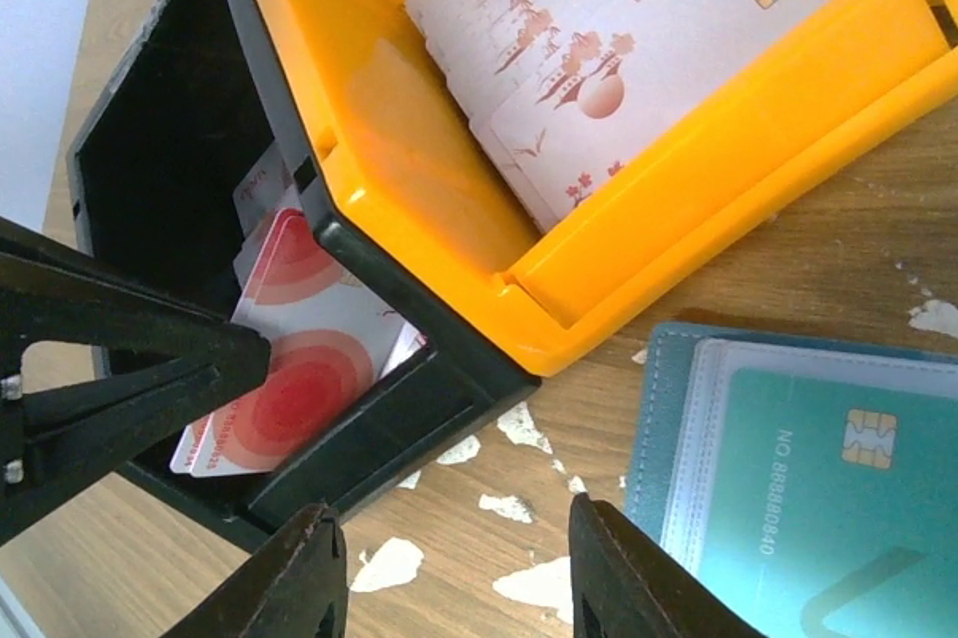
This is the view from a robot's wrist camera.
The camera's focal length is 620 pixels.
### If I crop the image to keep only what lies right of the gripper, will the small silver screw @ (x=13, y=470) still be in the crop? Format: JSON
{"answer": "no"}

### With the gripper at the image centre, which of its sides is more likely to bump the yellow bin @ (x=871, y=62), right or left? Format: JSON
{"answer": "right"}

